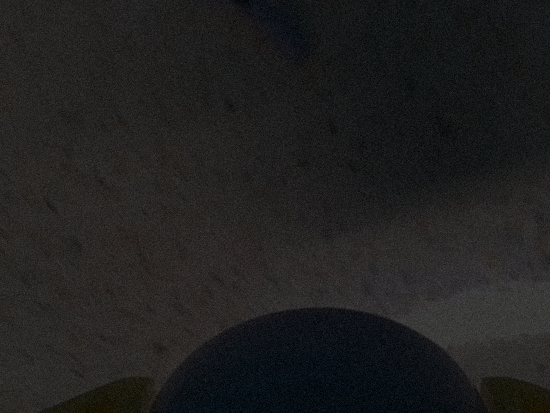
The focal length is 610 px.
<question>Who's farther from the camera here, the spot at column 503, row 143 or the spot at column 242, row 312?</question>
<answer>The spot at column 242, row 312.</answer>
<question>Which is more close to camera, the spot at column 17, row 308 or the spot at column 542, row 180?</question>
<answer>The spot at column 542, row 180.</answer>
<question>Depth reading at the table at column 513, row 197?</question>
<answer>Approx. 127 millimeters.</answer>
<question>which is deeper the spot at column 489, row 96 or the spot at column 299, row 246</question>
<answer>The spot at column 299, row 246.</answer>
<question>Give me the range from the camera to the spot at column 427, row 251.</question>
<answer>Approx. 137 millimeters.</answer>
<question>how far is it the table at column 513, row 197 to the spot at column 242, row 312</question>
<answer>Approx. 73 millimeters.</answer>
